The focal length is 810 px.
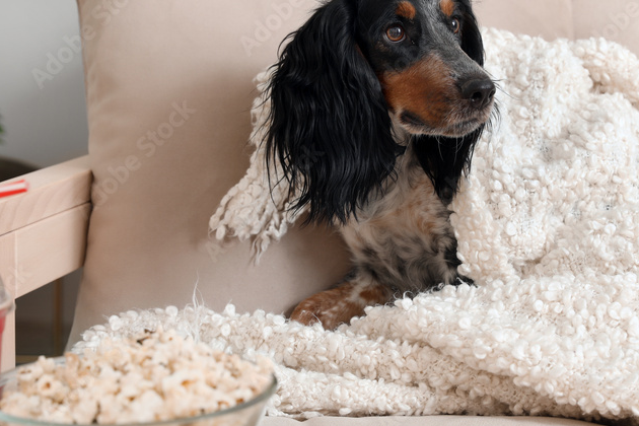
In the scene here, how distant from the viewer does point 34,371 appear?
654 mm

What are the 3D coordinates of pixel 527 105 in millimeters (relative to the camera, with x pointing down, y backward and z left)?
(-180, -1343, -351)

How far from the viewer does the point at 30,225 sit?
4.09 ft

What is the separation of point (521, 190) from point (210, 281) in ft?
1.74

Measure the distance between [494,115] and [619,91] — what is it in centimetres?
22

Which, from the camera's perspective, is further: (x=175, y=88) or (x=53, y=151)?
(x=53, y=151)

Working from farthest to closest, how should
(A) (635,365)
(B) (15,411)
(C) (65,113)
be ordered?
(C) (65,113) > (A) (635,365) > (B) (15,411)

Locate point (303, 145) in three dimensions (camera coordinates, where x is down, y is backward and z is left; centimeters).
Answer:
(-11, -130, 2)

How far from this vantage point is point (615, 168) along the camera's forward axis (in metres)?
1.26

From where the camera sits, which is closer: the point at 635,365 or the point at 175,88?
the point at 635,365

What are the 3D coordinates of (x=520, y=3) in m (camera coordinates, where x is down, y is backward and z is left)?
(-0.40, -1.50, -0.38)

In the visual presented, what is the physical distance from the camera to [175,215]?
4.45 feet

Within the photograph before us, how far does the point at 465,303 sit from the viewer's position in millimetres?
1100

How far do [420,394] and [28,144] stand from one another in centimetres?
159

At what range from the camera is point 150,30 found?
1381mm

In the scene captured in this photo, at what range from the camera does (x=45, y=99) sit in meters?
2.24

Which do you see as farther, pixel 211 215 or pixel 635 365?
pixel 211 215

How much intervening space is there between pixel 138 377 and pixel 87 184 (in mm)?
866

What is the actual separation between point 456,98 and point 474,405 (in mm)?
479

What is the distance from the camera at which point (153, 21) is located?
1.38m

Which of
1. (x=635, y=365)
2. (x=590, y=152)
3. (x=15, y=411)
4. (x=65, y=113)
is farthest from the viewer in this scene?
(x=65, y=113)

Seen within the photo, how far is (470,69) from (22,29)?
1.43 meters

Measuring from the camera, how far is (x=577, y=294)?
1062 millimetres
